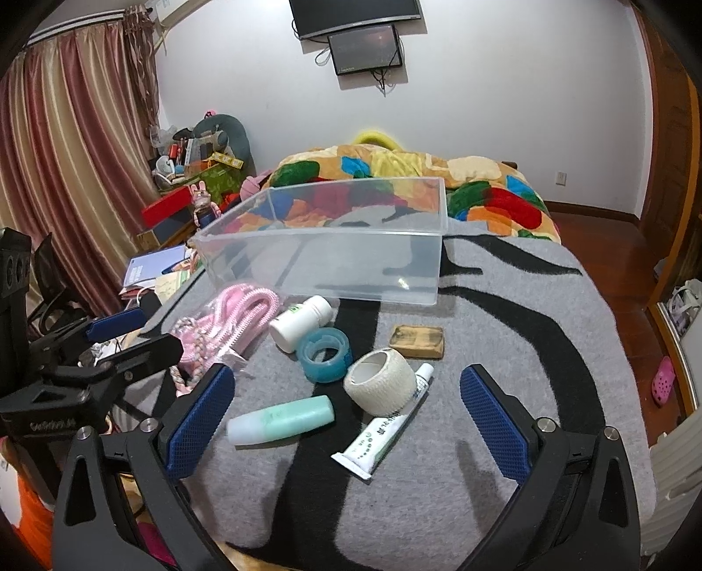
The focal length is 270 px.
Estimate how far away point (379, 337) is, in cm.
21.2
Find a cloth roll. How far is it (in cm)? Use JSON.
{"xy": [380, 381], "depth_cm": 13.9}
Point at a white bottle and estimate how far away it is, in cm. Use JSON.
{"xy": [301, 322], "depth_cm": 20.6}
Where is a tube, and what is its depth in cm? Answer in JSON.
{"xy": [386, 426], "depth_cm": 13.9}
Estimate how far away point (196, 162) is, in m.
1.504
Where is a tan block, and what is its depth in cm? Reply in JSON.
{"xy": [417, 341], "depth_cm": 18.7}
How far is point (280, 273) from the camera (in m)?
0.258
